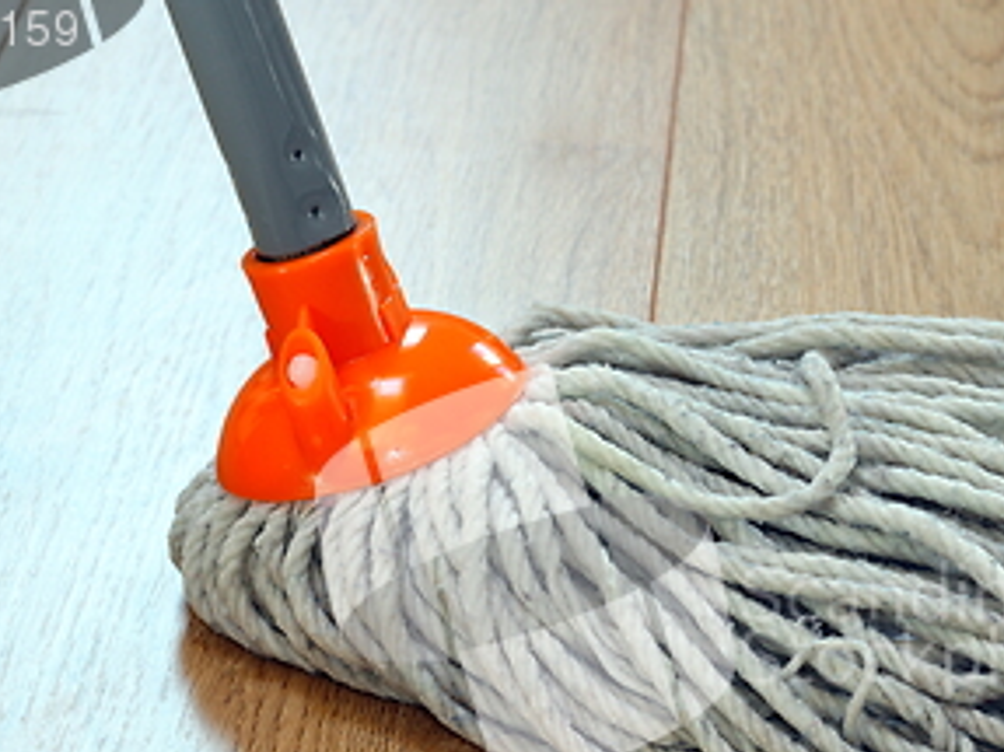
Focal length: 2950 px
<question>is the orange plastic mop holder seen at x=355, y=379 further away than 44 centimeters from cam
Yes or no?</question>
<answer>Yes.</answer>
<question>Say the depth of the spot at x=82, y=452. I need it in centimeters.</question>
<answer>96.2 centimeters.</answer>
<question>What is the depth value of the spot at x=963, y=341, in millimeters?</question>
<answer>877 millimeters.</answer>
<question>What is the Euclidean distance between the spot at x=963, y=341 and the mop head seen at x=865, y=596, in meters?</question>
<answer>0.106 meters.</answer>
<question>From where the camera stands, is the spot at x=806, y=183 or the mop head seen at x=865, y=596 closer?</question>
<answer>The mop head seen at x=865, y=596.</answer>
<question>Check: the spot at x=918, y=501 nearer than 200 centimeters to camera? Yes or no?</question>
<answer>Yes.</answer>
